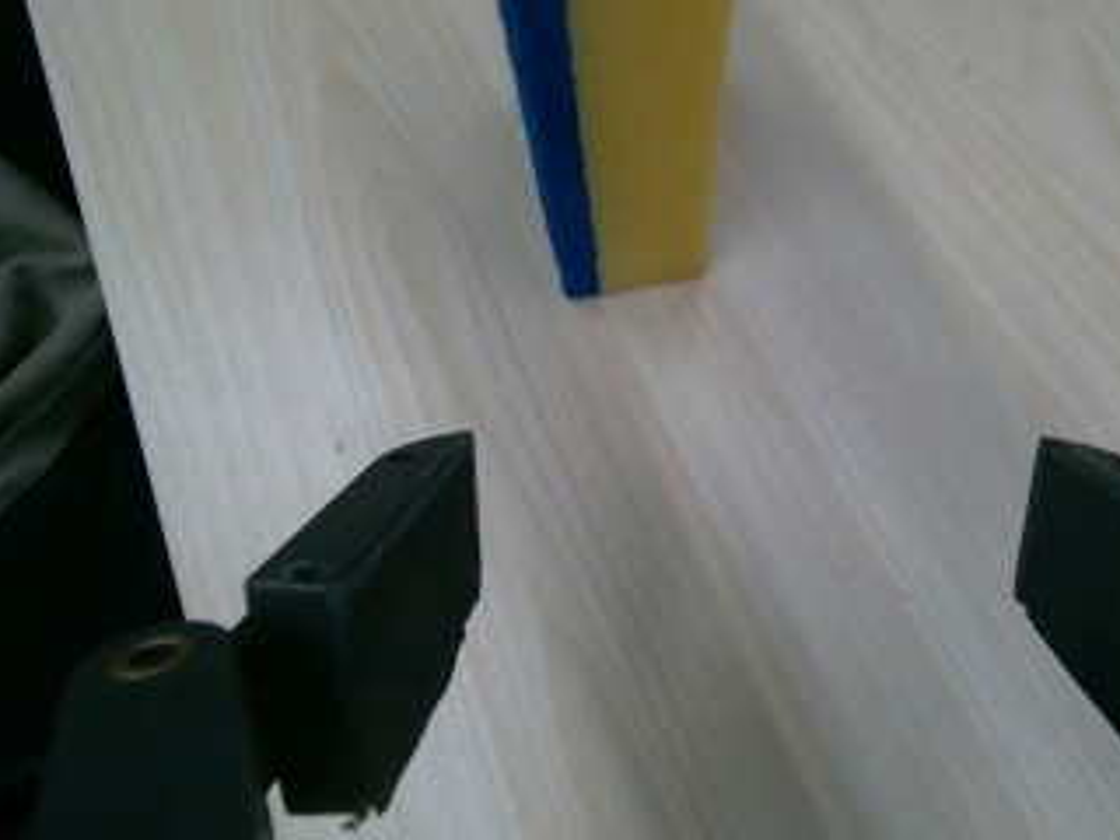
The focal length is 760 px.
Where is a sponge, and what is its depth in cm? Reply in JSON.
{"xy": [617, 61], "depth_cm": 12.4}
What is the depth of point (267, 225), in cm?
18.7
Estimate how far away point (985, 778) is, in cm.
14.6
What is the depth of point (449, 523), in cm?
8.6
